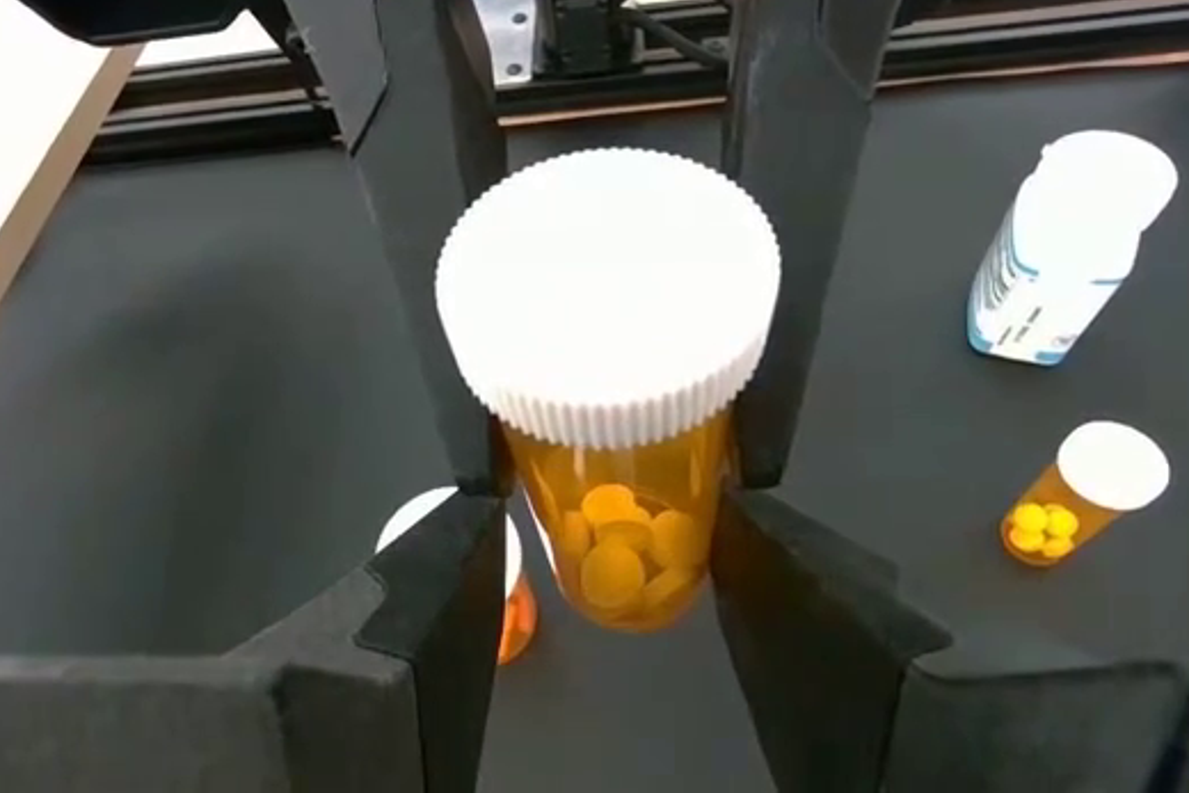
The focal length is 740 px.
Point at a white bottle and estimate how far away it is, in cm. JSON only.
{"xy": [1094, 195], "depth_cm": 25.1}
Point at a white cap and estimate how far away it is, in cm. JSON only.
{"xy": [607, 268], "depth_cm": 5.9}
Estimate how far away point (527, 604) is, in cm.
26.7
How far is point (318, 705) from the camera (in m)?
0.042
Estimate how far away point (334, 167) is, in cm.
44.6
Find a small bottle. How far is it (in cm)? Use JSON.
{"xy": [1105, 481], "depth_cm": 21.8}
